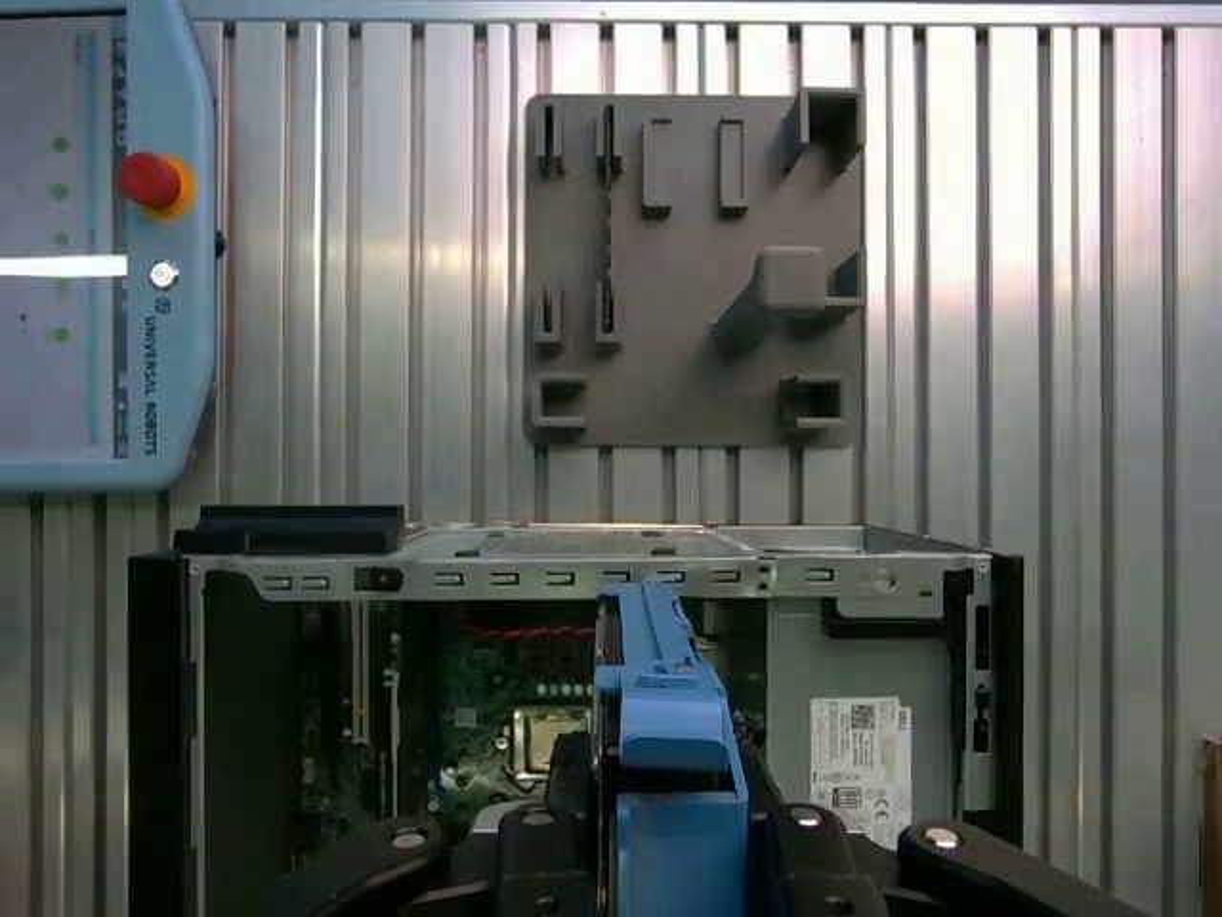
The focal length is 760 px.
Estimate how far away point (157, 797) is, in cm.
30.0
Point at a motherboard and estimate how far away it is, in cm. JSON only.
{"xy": [518, 717], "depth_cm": 45.3}
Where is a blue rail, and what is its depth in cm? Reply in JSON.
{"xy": [659, 698], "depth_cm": 13.3}
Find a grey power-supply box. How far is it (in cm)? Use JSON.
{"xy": [860, 717], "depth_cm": 31.6}
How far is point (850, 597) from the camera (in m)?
0.30
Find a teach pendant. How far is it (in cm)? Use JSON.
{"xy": [96, 251], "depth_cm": 43.3}
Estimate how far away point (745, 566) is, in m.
0.30
